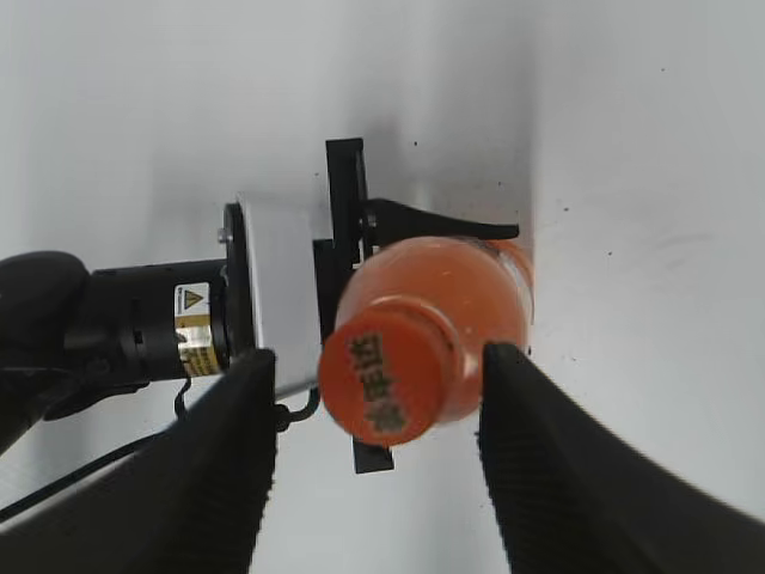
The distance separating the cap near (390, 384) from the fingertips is 0.1 in.
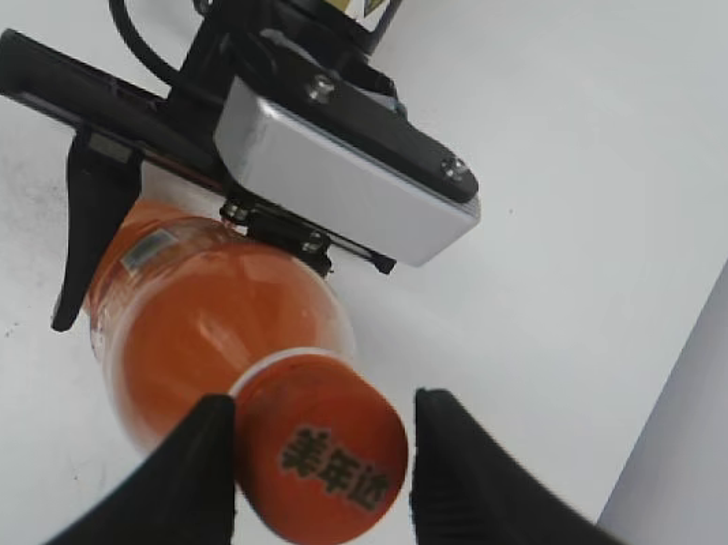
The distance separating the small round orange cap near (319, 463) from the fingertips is 0.6 in.
